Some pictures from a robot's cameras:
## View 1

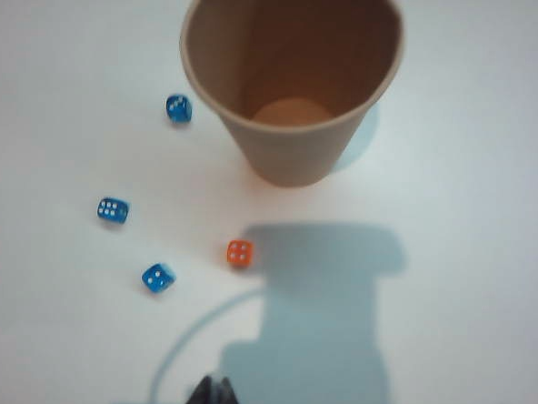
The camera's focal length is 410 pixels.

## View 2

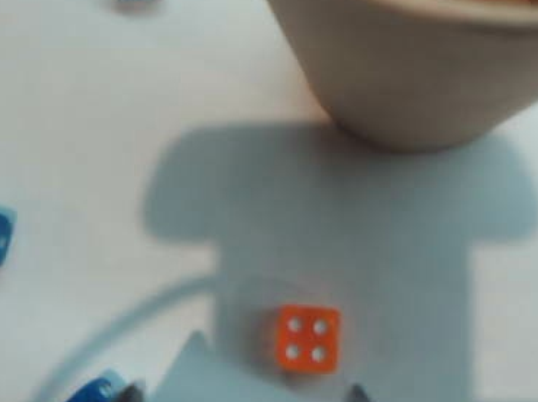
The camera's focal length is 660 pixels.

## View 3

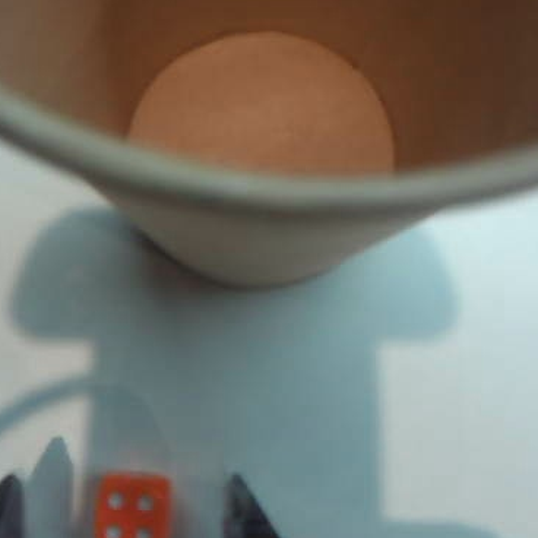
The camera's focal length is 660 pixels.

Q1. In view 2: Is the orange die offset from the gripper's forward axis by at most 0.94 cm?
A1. Nope.

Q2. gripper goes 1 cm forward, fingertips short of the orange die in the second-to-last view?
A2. Yep.

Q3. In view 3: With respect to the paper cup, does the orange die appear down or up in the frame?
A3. Down.

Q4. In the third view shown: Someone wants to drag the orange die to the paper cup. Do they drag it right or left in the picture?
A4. Right.

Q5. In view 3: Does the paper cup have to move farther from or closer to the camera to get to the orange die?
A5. Farther.

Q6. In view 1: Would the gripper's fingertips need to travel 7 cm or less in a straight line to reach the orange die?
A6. Nope.

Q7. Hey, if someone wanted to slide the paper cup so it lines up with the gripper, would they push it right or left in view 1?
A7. Left.

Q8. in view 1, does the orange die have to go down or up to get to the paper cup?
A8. Up.

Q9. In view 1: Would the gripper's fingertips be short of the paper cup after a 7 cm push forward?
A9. Yep.

